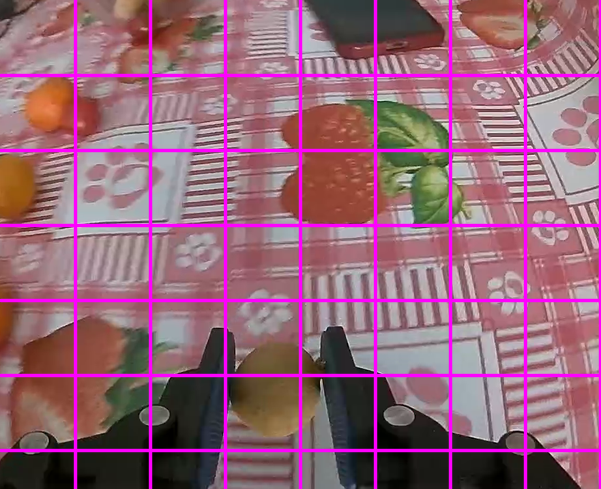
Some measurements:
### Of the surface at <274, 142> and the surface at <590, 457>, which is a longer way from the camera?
the surface at <274, 142>

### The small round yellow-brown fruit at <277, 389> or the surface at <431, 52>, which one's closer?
the small round yellow-brown fruit at <277, 389>

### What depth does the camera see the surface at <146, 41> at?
around 26.3 centimetres

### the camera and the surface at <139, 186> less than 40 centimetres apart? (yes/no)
yes

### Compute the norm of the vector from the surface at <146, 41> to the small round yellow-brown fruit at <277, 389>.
around 27.4 centimetres

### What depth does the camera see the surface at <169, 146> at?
around 20.1 centimetres

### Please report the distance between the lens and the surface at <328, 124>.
around 19.8 centimetres

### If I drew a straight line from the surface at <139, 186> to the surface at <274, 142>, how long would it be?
around 7.1 centimetres

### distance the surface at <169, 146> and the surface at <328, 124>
around 8.4 centimetres

